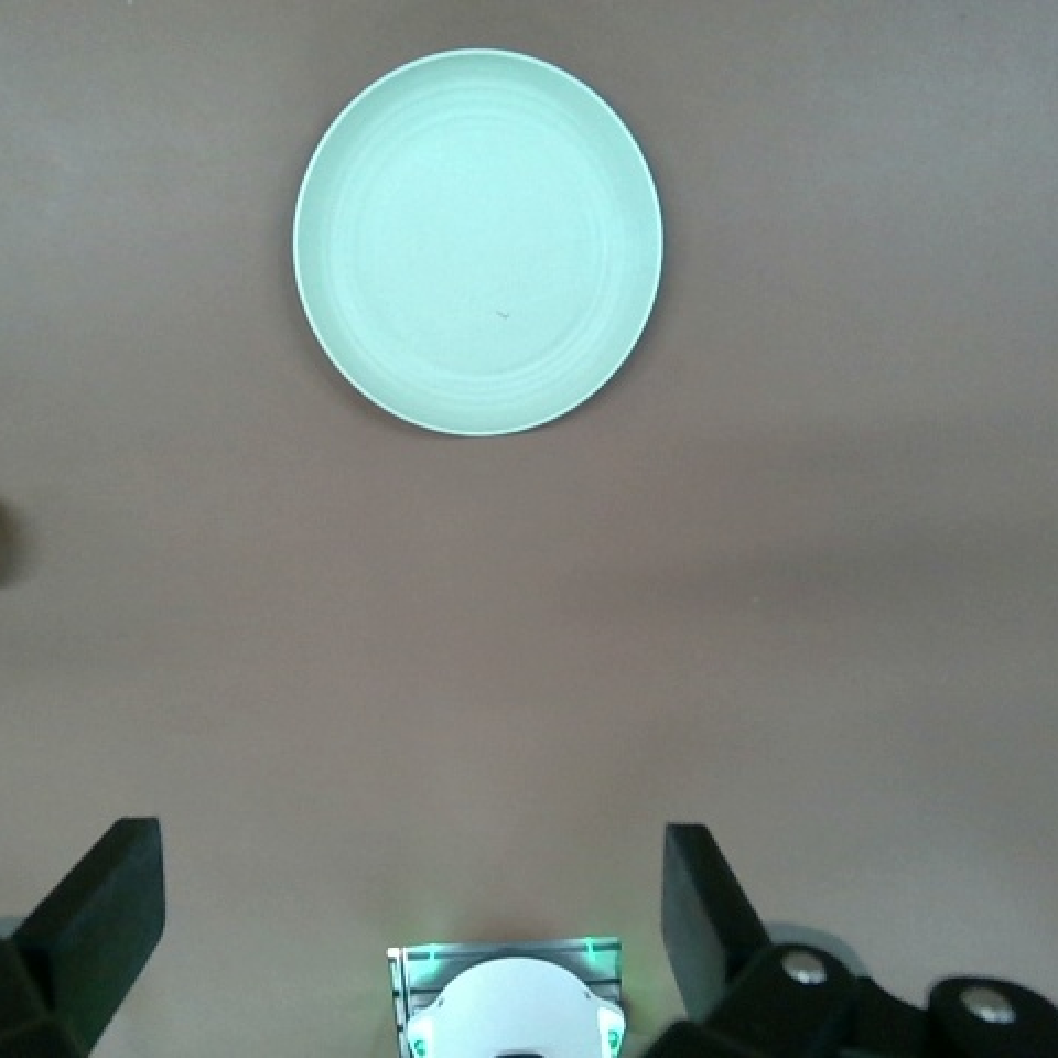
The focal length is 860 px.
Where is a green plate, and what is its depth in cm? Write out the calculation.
Pixel: (479, 221)
Opposite edges: (478, 51), (478, 433)
Apparent size = 433 - 51 = 382 px
True size ~ 22.6 cm
Depth = focal length * true size / apparent size = 860 * 22.6 / 382 = 50.9 cm
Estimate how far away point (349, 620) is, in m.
0.622
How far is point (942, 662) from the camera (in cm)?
63.5
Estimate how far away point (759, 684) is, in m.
0.640
